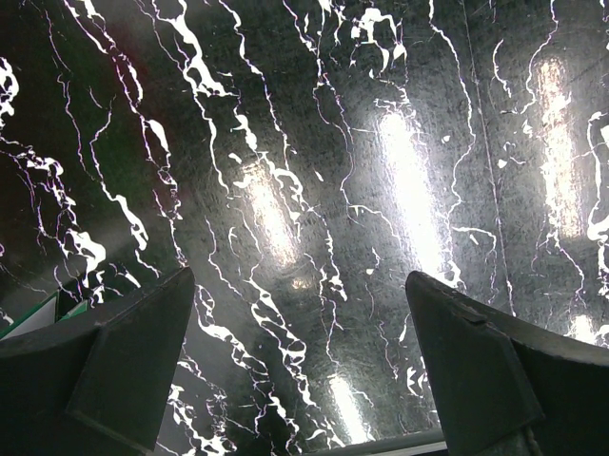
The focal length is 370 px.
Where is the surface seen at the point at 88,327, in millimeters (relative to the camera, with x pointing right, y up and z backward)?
(-50, -22, -85)

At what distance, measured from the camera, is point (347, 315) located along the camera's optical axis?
342 mm

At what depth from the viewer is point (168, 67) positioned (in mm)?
279

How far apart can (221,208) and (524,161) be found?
24.6 centimetres

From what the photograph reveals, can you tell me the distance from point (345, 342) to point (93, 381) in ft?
0.965

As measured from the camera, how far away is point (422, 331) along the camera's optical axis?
0.437 ft

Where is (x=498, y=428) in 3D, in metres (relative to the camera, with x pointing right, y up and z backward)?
(0.042, -0.043, -0.081)

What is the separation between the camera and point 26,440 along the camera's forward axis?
0.214 ft

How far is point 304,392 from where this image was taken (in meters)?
0.377

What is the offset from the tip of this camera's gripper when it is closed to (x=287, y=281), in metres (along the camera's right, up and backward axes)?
(-0.014, -0.026, -0.185)

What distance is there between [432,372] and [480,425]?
1.31 inches

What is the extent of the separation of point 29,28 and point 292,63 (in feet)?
0.657

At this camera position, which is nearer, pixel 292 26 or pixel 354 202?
pixel 292 26

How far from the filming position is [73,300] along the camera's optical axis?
0.356 metres

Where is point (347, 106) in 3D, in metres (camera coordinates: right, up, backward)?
(0.032, 0.095, -0.281)

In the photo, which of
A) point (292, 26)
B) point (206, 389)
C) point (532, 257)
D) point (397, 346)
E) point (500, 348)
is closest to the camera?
point (500, 348)

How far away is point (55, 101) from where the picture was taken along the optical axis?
29.3 cm

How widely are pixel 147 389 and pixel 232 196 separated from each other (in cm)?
21.7

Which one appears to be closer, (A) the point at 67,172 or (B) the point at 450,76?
(B) the point at 450,76

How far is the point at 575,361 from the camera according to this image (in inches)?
2.40

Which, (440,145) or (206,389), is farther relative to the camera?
(206,389)

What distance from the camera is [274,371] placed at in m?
0.370

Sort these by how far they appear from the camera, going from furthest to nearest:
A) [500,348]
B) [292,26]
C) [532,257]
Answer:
[532,257] > [292,26] > [500,348]

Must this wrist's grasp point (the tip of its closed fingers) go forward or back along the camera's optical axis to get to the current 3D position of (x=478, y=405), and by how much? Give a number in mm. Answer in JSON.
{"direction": "back", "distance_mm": 59}

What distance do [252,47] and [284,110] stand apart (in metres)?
0.050

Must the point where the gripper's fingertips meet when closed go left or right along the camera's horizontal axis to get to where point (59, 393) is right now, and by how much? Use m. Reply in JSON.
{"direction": "left", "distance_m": 0.045}

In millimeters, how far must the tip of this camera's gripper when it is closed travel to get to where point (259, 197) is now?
171
